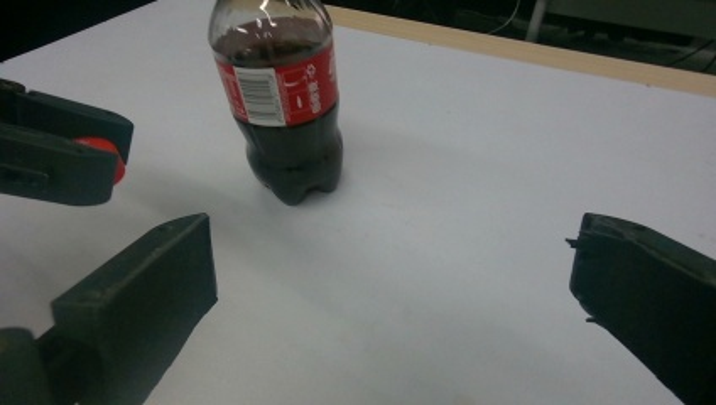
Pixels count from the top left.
Compute the norm of the vector from point column 56, row 232 to point column 439, row 368. Measure in centimeters. Number only.
25.8

Give the 3D distance separating point column 529, row 108 and point column 56, row 365. Measure in centimeters. Number only.
34.3

Could you figure out which of point column 56, row 232 and point column 623, row 86 is farther away?
point column 623, row 86

How far from the camera would you say point column 439, row 368 is, in centimeters? Number only.
17.3

How far from the camera would you say point column 379, row 194 is, in centimeters? Number only.
25.3

